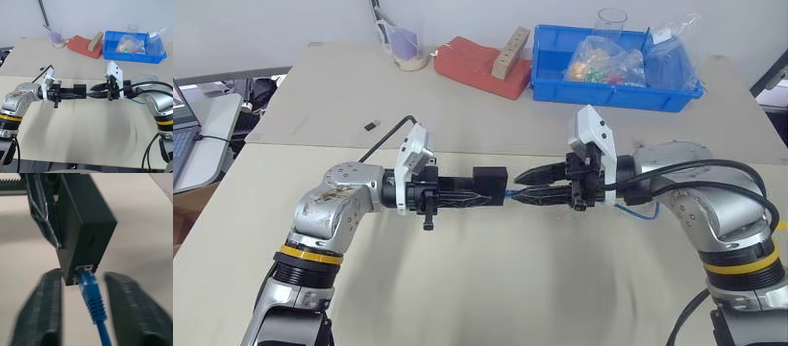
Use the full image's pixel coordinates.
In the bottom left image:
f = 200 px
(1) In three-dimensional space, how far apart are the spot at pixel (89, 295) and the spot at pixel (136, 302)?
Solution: approx 4.0 cm
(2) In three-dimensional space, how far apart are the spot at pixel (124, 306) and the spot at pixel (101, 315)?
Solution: approx 3.3 cm
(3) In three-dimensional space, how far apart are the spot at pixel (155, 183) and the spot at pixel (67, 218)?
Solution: approx 36.3 cm
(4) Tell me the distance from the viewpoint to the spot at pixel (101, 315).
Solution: 10.7 cm from the camera.
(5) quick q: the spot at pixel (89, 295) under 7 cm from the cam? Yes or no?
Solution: no
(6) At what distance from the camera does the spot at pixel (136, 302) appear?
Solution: 7.3 cm from the camera.
